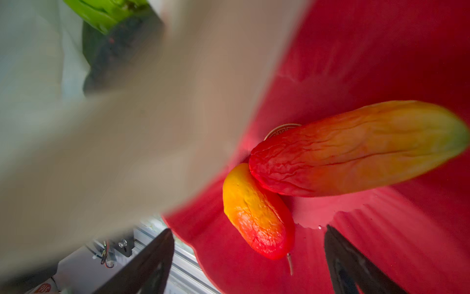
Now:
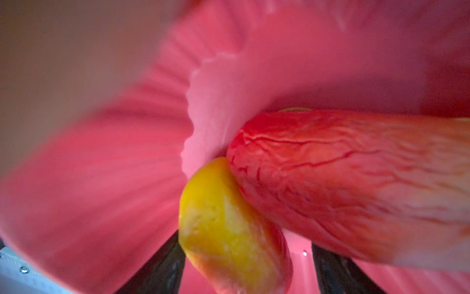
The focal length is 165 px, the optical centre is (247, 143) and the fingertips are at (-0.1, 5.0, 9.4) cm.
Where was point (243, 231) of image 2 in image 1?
[253, 195]
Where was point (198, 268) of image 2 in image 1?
[232, 221]
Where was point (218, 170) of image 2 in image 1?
[241, 169]
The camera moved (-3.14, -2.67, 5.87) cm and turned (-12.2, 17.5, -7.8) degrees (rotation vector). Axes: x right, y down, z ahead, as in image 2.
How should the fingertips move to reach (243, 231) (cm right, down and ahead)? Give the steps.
Same point in image 1: (253, 195)
Lens distortion: small
With the camera's turn undone = (253, 195) rotated by (12.2, -17.5, 7.8) degrees = (197, 156)
Disparity in y = 156 - 231 = -75 px
Pixels from centre = 156 - 143 = 13 px
Depth = (focal length · move down - pixels from centre · move ahead) / disparity = (165 · (-2.67) - 13 · 5.87) / (-75) = (-440.55 - 76.31) / (-75) = -516.86 / (-75) = 6.9 cm
Right of the camera ≈ -0.2 cm
Down from the camera ≈ 3.5 cm
Offset = (right, down, depth) - fingertips = (-0.2, 3.5, 6.9) - (-0.1, 5.0, 9.4) = (-0.1, -1.5, -2.5) cm
Between the fingers? no
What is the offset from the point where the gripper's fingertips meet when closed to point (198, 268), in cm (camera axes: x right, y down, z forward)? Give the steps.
Same point in image 1: (232, 221)
Lens distortion: small
With the camera's turn undone = (232, 221) rotated by (12.2, -17.5, 7.8) degrees = (173, 180)
Disparity in y = 180 - 268 = -88 px
Pixels from centre = 180 - 143 = 37 px
Depth = (focal length · move down - pixels from centre · move ahead) / disparity = (165 · (-2.67) - 37 · 5.87) / (-88) = (-440.55 - 217.19) / (-88) = -657.74 / (-88) = 7.5 cm
Right of the camera ≈ -2.3 cm
Down from the camera ≈ 5.4 cm
Offset = (right, down, depth) - fingertips = (-2.3, 5.4, 7.5) - (-0.1, 5.0, 9.4) = (-2.2, 0.4, -1.9) cm
Between the fingers? maybe
